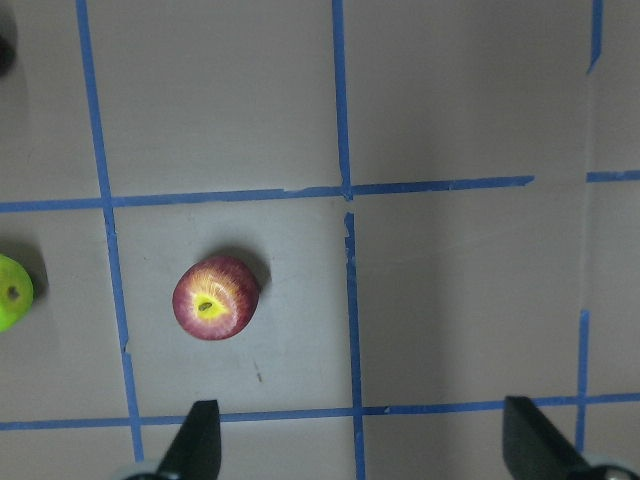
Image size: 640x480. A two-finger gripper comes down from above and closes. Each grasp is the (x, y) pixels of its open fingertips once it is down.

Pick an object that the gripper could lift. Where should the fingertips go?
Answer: [[180, 268], [256, 322]]

